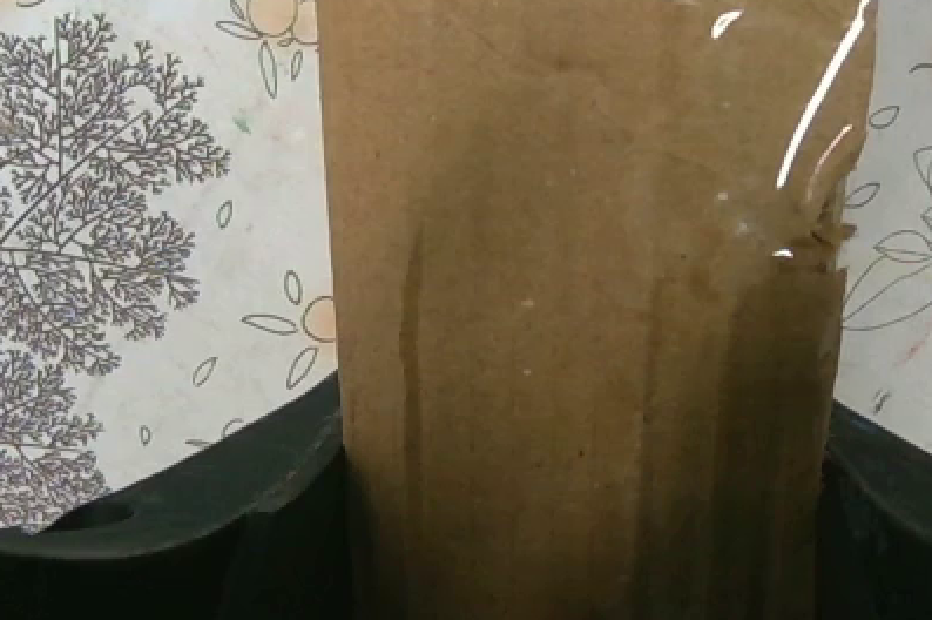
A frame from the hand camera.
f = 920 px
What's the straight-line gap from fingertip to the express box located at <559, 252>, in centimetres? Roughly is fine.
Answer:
7
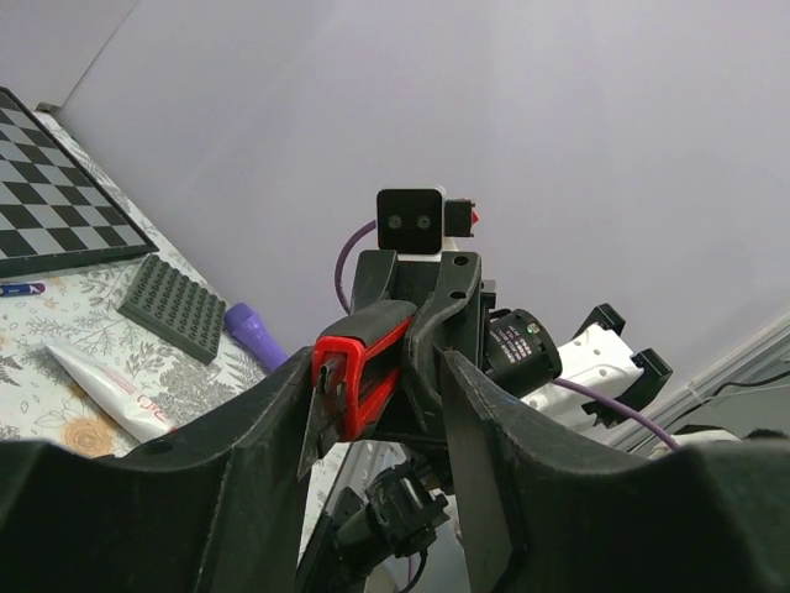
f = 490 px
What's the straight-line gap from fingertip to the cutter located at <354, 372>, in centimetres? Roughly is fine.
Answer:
3
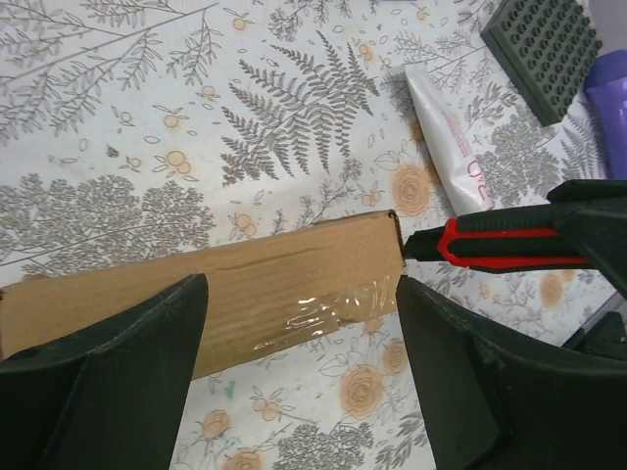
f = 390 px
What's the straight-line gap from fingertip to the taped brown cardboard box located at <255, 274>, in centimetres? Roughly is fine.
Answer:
3
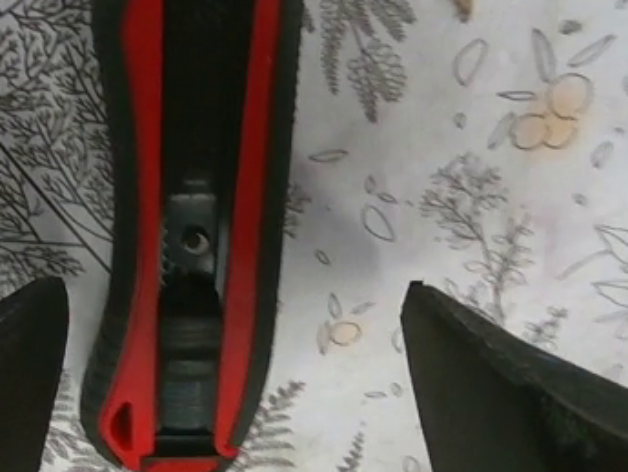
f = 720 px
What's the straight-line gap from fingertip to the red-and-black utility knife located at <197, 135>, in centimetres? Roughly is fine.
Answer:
4
